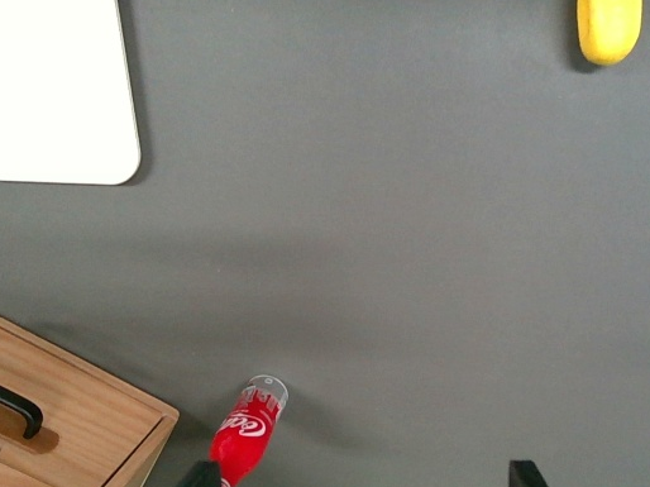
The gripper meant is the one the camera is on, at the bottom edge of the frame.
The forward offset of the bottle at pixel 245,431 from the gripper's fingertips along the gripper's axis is 31.9 cm.
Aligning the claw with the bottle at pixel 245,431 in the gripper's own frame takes 13.7 cm left and 11.8 cm down.
